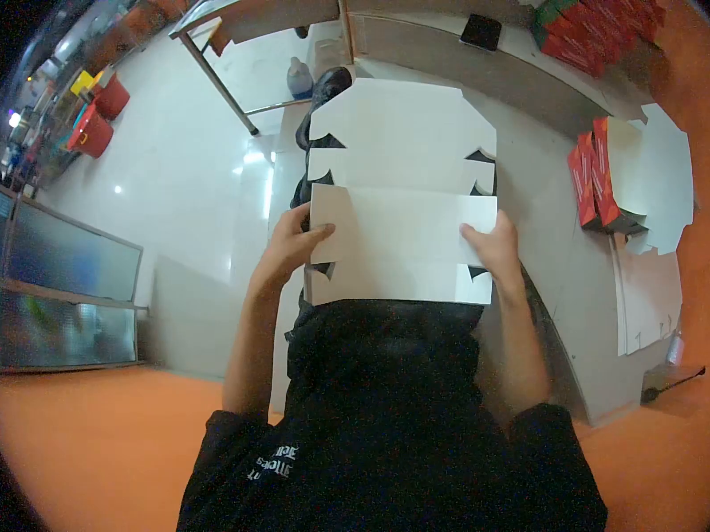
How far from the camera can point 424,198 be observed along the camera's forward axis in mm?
396

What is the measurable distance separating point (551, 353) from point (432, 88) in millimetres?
505

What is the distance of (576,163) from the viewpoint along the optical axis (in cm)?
41.2

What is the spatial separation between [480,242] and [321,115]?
301 millimetres

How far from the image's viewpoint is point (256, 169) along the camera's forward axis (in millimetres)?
1227

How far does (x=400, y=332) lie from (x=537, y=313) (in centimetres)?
25.2

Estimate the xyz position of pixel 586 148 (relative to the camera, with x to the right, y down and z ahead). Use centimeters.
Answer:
(45.9, -24.4, 35.8)

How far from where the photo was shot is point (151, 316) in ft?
4.06

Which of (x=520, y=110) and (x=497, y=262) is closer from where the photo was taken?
(x=497, y=262)

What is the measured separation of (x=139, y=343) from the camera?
111.6 centimetres

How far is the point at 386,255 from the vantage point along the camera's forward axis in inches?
15.59

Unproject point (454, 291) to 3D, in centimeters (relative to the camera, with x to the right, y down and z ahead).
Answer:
(15.4, 4.1, 40.5)

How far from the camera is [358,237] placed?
0.39m

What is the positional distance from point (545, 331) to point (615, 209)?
267mm

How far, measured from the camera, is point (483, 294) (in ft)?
1.26

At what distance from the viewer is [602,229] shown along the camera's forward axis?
16.27 inches

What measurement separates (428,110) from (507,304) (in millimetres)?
315

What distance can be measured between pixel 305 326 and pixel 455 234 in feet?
0.88

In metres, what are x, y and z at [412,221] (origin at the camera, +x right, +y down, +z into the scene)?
(0.086, -0.067, 0.397)
